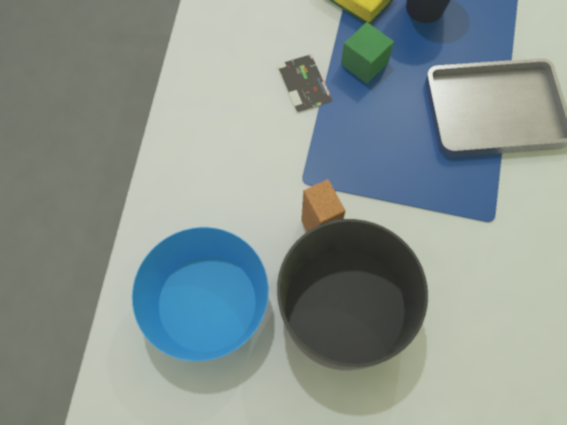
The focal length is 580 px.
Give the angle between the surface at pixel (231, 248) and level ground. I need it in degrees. 73°
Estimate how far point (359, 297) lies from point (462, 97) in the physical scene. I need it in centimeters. 32.7 centimetres
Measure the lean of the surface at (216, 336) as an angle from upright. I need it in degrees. 90°
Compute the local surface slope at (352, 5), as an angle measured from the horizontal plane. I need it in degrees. 89°
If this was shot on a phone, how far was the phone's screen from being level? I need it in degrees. 21°
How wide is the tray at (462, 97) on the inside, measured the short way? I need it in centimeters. 12.4 centimetres
